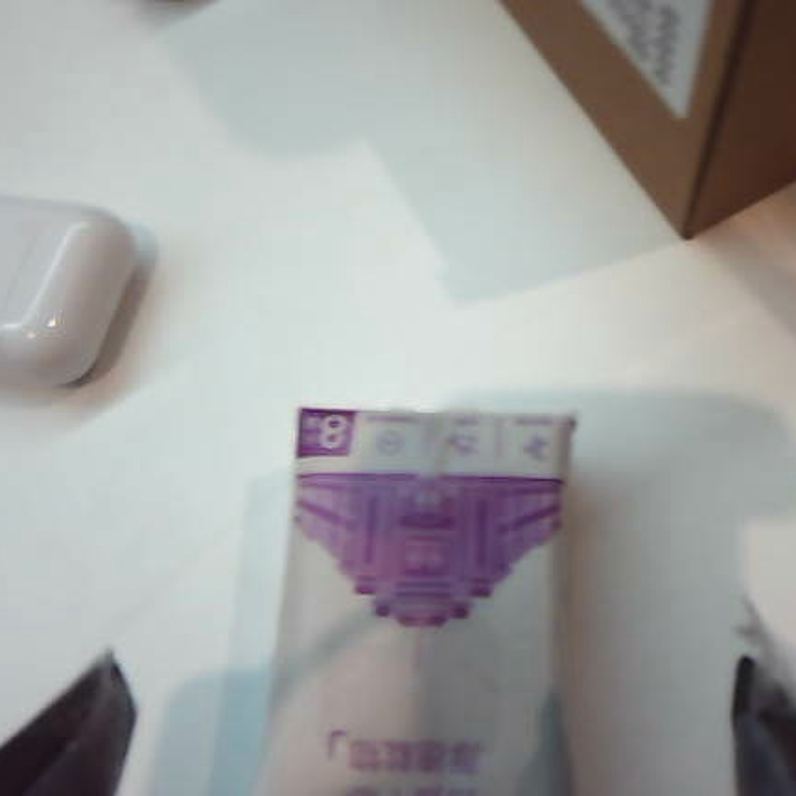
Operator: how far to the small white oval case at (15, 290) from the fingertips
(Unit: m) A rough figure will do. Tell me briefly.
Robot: roughly 0.14 metres
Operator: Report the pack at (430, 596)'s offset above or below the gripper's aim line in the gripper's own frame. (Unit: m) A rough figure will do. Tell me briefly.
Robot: It's 0.02 metres down in the gripper's frame.
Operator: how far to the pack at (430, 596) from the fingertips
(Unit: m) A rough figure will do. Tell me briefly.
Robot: roughly 0.04 metres
